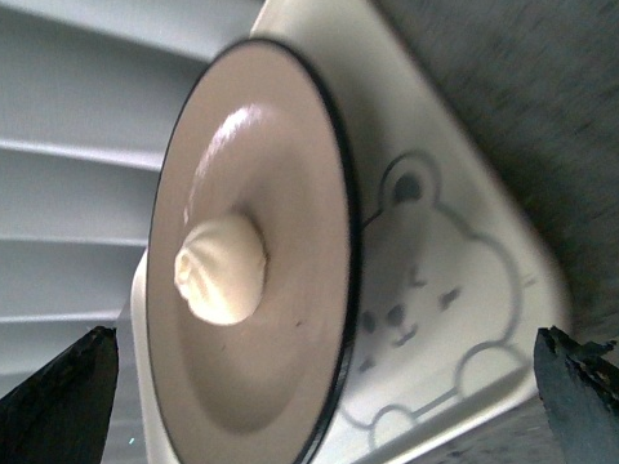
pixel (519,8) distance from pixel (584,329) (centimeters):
10.9
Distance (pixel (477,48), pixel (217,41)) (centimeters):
18.8
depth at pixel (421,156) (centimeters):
20.7
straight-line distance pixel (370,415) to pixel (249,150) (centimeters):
14.3
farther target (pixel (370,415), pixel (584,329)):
pixel (370,415)
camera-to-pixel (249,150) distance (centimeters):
27.0
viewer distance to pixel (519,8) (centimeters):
18.1
